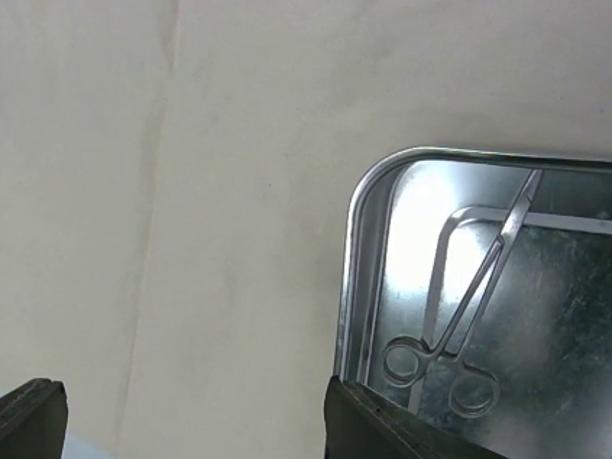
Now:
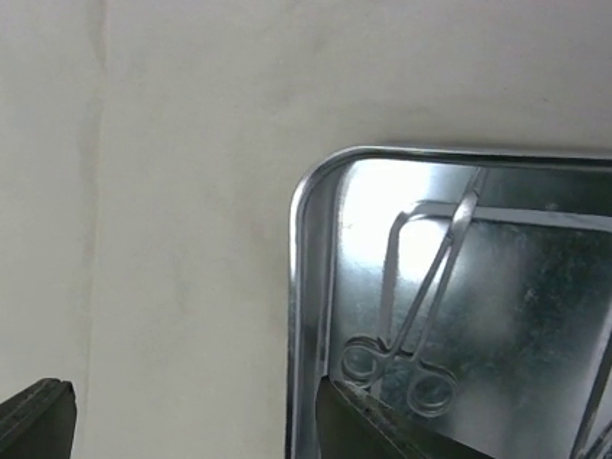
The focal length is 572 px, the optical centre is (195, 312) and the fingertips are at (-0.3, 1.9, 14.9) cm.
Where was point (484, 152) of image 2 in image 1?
[542, 156]
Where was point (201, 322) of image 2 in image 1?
[247, 316]
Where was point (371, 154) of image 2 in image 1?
[430, 155]
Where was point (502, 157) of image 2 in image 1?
[560, 160]
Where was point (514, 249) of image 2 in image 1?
[563, 255]
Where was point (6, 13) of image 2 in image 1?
[81, 14]
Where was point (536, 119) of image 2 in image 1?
[592, 128]
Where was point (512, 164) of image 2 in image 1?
[570, 168]
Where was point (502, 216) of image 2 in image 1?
[553, 223]
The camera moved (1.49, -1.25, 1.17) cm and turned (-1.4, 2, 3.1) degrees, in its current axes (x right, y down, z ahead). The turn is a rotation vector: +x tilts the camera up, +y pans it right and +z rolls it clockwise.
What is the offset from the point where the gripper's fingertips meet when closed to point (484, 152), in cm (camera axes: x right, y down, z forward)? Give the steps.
In image 1: (542, 156)
Lens distortion: small
Without the rotation = (542, 156) rotated by (1.4, -2, -3.1) degrees = (509, 126)
Disparity in y = 126 - 152 = -26 px
Pixels from centre = 126 - 312 = -186 px
Depth = (focal length · move down - pixels from centre · move ahead) / disparity = (572 · (-1.25) - (-186) · 1.17) / (-26) = (-715 - (-217.62)) / (-26) = -497.38 / (-26) = 19.1 cm
Right of the camera ≈ 9.8 cm
Down from the camera ≈ -5.4 cm
From the fingertips = (right, down, depth) - fingertips = (9.8, -5.4, 19.1) - (-0.3, 1.9, 14.9) = (10.1, -7.3, 4.2) cm
Between the fingers? no
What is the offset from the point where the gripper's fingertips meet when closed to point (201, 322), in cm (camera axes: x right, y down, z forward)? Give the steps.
In image 1: (247, 316)
Lens distortion: small
Without the rotation = (247, 316) rotated by (1.4, -2, -3.1) degrees = (227, 300)
Disparity in x = 227 - 201 = 26 px
Pixels from centre = 227 - 195 = 32 px
Depth = (focal length · move right - pixels from centre · move ahead) / disparity = (572 · 1.49 - 32 · 1.17) / 26 = (852.28 - 37.44) / 26 = 814.84 / 26 = 31.3 cm
Right of the camera = (x - centre x) · depth / focal length = (201 - 195) · 31.3 / 572 = 0.3 cm
Down from the camera = (y - centre y) · depth / focal length = (322 - 312) · 31.3 / 572 = 0.5 cm
From the fingertips = (right, down, depth) - fingertips = (0.3, 0.5, 31.3) - (-0.3, 1.9, 14.9) = (0.6, -1.4, 16.4) cm
Between the fingers? no
